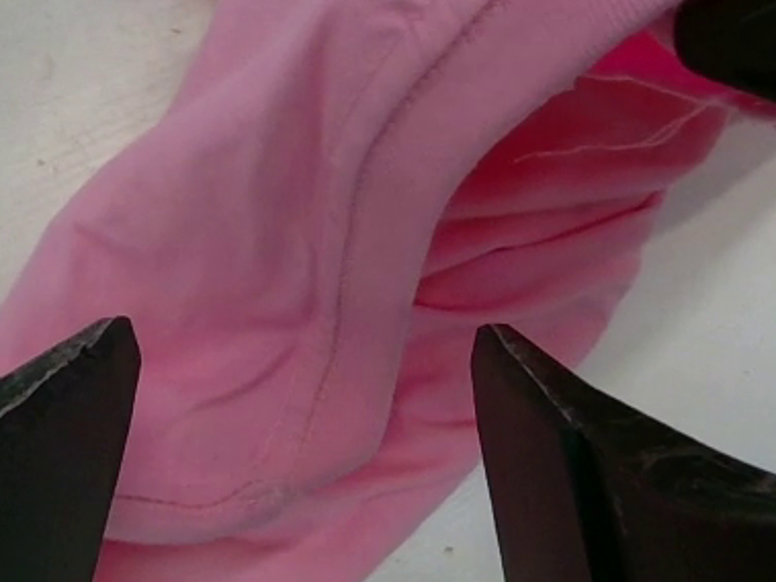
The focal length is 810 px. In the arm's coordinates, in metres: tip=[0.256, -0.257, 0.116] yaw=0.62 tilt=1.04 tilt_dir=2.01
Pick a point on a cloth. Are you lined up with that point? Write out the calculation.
Cloth: pixel (424, 138)
Going straight down, the gripper lands at: (259, 342)
Offset right in the picture ≈ 0.013 m
Offset up in the picture ≈ 0.032 m
Picture right, in the arm's axes = (cos(yaw), sin(yaw)) = (cos(0.62), sin(0.62)) = (0.814, 0.581)
Picture up, in the arm's axes = (-sin(yaw), cos(yaw)) = (-0.581, 0.814)
Move = offset right × picture right + offset up × picture up = 0.013 × (0.814, 0.581) + 0.032 × (-0.581, 0.814) = (-0.008, 0.034) m
Goal = tip + move = (0.256, -0.257) + (-0.008, 0.034) = (0.248, -0.223) m
Length of the move = √((-0.008)² + 0.034²) = 0.035 m
Lined up (within 0.02 m)? 0.035 ≥ 0.02, so no
